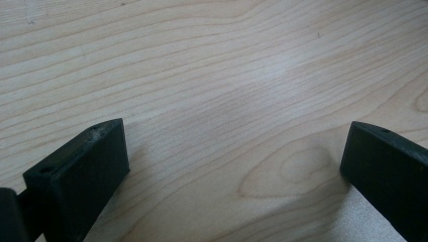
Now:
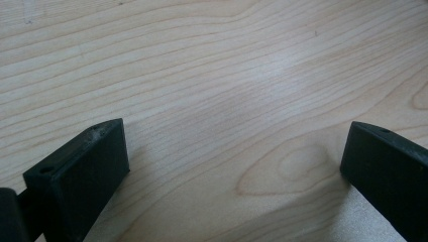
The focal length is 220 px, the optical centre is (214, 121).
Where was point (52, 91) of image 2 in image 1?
[54, 91]
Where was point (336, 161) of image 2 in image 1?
[338, 163]
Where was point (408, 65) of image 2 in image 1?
[411, 67]
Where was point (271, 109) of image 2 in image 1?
[273, 111]
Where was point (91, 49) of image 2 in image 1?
[93, 50]
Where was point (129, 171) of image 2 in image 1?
[130, 172]
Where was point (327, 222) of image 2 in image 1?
[330, 225]
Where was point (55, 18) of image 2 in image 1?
[57, 18]
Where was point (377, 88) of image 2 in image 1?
[380, 90]
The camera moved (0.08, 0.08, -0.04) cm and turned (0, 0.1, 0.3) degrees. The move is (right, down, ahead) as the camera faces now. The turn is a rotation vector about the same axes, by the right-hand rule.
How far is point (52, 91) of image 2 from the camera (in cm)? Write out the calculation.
Match in image 1: (54, 91)
Lens distortion: small
Without the rotation = (54, 91) rotated by (0, -0.1, -0.3) degrees = (53, 92)
Shift in x = 53 - 52 = 1 px, too small to triangulate
Estimated depth ≈ 11.2 cm
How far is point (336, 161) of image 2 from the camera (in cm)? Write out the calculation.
Match in image 1: (338, 163)
Lens distortion: small
Without the rotation = (338, 163) rotated by (0, -0.1, -0.3) degrees = (338, 162)
Shift in x = 338 - 336 = 2 px, too small to triangulate
Estimated depth ≈ 9.7 cm
